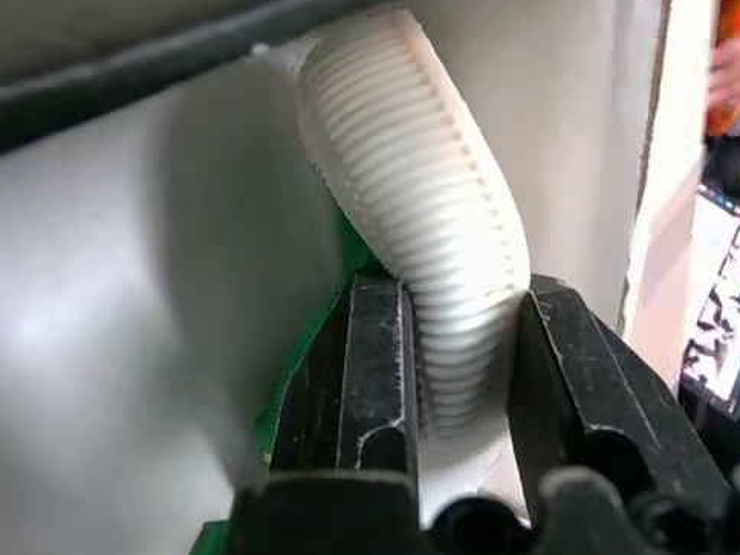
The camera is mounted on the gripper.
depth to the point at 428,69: 8 cm.
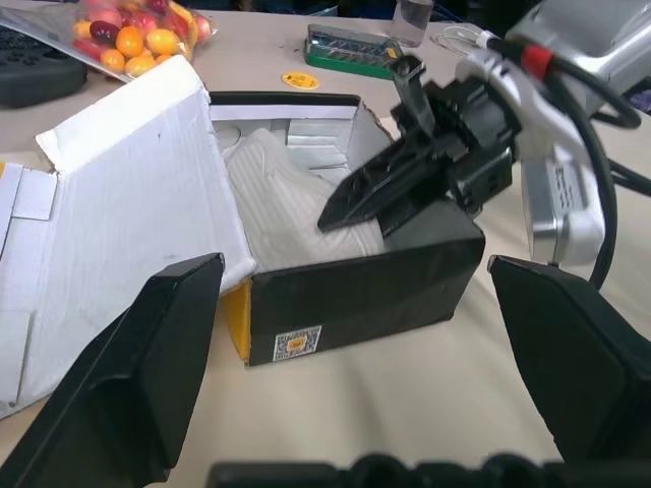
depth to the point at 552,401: 8 cm.
